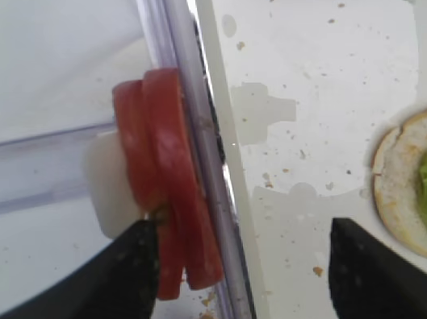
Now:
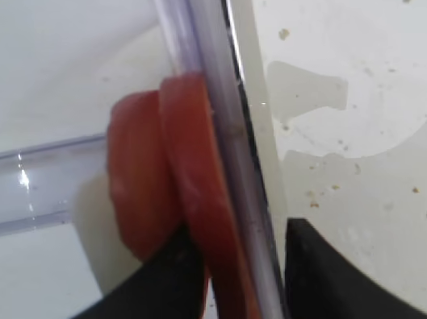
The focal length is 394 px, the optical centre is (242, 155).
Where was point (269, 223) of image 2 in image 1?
[232, 201]
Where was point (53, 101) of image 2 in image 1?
[56, 97]
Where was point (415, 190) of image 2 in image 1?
[348, 172]
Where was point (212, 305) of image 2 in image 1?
[185, 279]
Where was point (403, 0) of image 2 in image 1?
[329, 22]
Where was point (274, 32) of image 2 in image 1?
[233, 46]
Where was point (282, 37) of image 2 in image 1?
[240, 48]
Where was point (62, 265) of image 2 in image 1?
[54, 242]
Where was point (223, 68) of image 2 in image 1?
[194, 71]
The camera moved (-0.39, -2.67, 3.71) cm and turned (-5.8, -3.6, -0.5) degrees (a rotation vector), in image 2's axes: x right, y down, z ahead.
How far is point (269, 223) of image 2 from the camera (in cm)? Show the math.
Match in image 1: (232, 201)
Lens distortion: small
With the camera's turn undone = (232, 201) rotated by (5.8, 3.6, 0.5) degrees = (257, 161)
Disparity in y = 161 − 223 = -62 px
Pixels from centre = 161 − 155 = 6 px
Depth = (focal length × move down − pixels from centre × move ahead) ÷ disparity = (394 × (-2.67) − 6 × 3.71) ÷ (-62) = (-1051.98 − 22.26) ÷ (-62) = -1074.24 ÷ (-62) = 17.3 cm
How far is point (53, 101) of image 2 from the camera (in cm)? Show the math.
Match in image 1: (56, 97)
Lens distortion: small
With the camera's turn undone = (56, 97) rotated by (5.8, 3.6, 0.5) degrees = (83, 56)
Disparity in y = 56 − 101 = -45 px
Pixels from centre = 56 − 155 = -99 px
Depth = (focal length × move down − pixels from centre × move ahead) ÷ disparity = (394 × (-2.67) − (-99) × 3.71) ÷ (-45) = (-1051.98 − (-367.29)) ÷ (-45) = -684.69 ÷ (-45) = 15.2 cm
